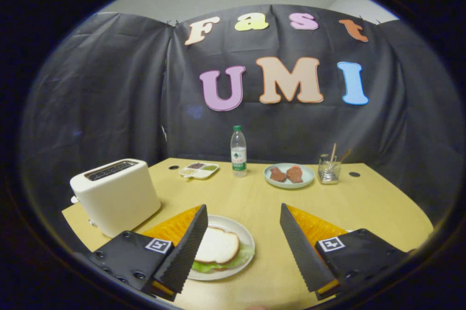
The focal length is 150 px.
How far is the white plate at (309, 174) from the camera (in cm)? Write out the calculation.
Actual size: about 21.5 cm
Opposite edges: (264, 175), (315, 175)
Size in the image = 315 - 264 = 51 px
Depth = focal length * actual size / size in the image = 150 * 21.5 / 51 = 63.2 cm
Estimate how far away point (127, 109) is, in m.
0.731
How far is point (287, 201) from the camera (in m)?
0.460
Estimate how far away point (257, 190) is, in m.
0.536
